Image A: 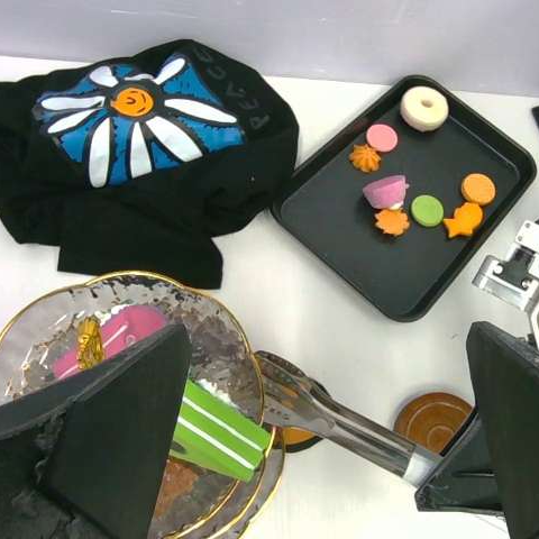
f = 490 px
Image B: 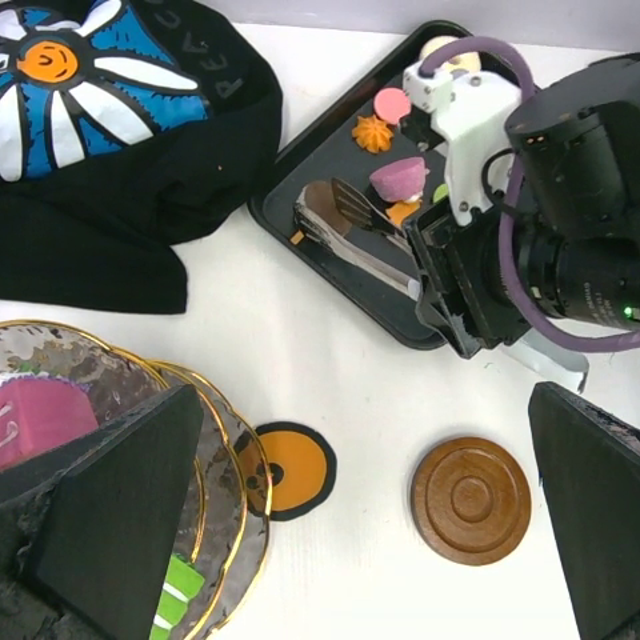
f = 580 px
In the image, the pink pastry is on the left.
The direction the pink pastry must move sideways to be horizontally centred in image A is left.
